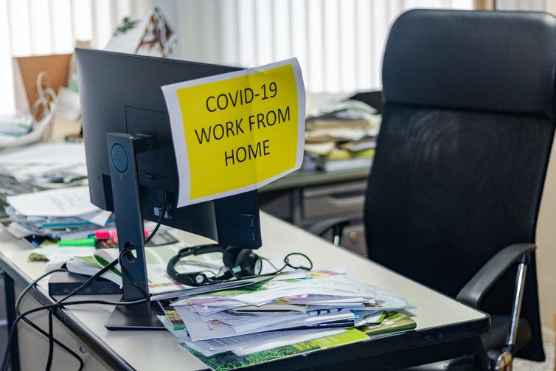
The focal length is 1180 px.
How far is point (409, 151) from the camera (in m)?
2.81
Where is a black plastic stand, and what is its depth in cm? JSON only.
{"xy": [129, 231], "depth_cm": 214.3}
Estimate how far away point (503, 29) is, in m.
2.64
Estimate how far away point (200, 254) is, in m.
2.40
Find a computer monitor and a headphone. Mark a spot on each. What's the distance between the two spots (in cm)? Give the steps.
Computer monitor: pixel (155, 157), depth ≈ 215.9 cm
Headphone: pixel (229, 259), depth ≈ 231.4 cm
Gap in the image plane ≈ 23.7 cm
Depth gap = 231.4 - 215.9 = 15.5 cm
Total distance = √(gap in the image plane² + depth gap²) = √(23.7² + 15.5²) = 28.3 cm
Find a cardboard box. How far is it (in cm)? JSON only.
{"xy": [32, 72], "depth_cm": 359.6}
